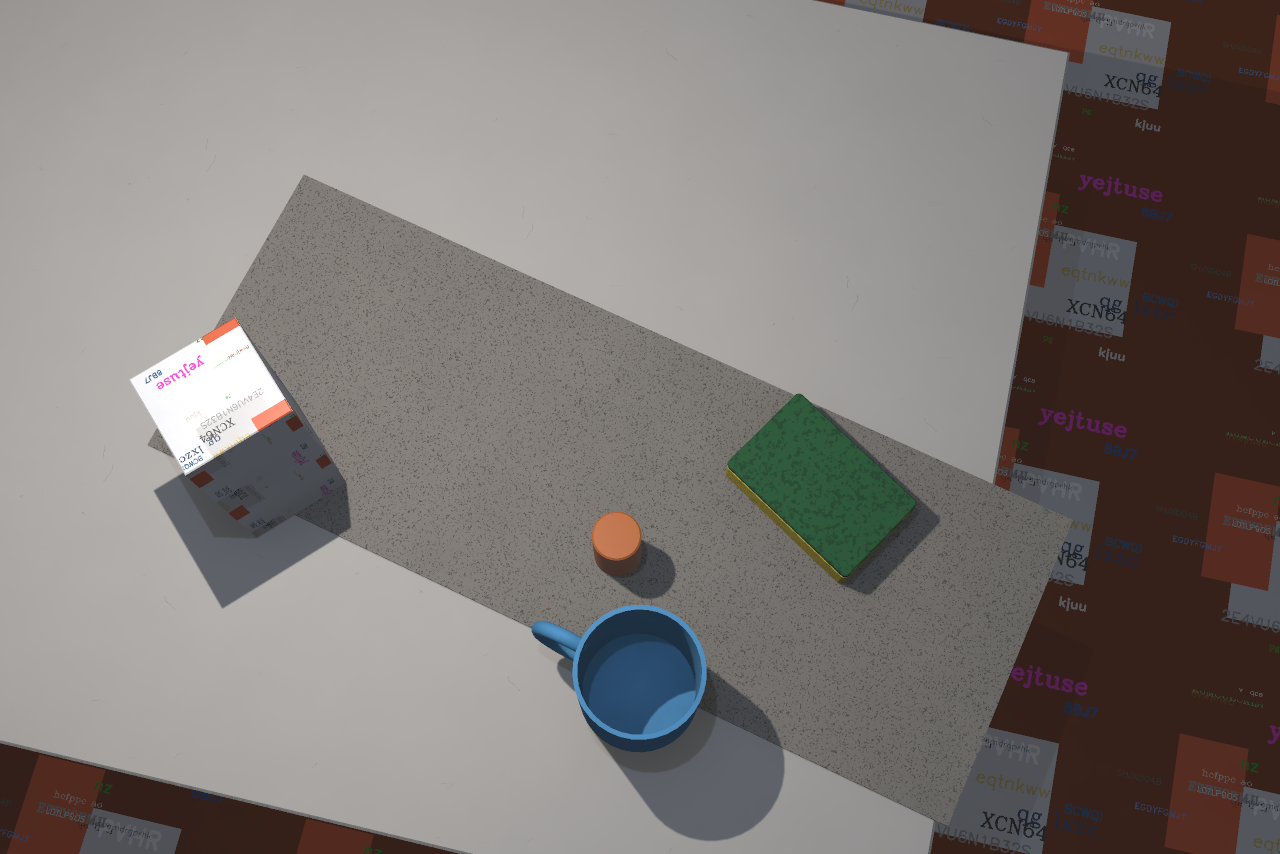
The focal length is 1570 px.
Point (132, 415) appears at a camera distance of 112.8 centimetres.
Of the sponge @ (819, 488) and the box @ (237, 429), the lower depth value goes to the box.
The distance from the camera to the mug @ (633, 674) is 107.3 centimetres.
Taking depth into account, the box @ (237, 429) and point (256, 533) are 17.8 centimetres apart.
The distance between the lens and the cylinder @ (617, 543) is 103.9 centimetres.
